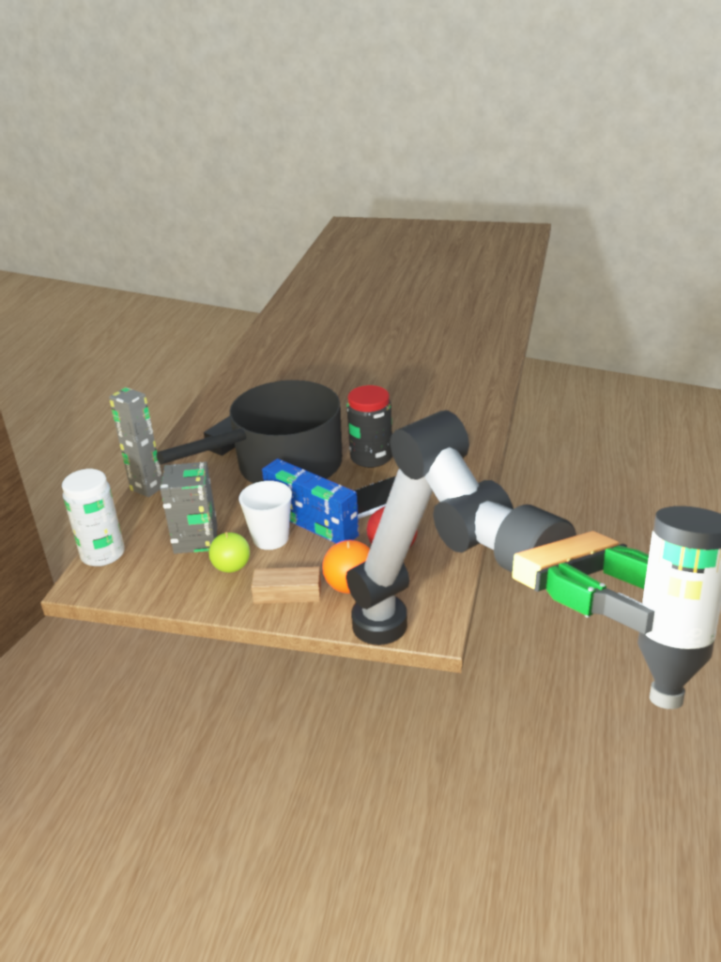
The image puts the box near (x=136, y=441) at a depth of 1.60 m.
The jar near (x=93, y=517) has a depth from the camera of 1.46 m.
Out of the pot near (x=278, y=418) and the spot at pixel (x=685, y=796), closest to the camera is the pot near (x=278, y=418).
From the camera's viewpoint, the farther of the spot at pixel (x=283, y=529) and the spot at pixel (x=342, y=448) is the spot at pixel (x=342, y=448).
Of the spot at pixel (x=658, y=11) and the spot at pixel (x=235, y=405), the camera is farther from the spot at pixel (x=658, y=11).
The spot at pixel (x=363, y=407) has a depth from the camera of 1.64 m.
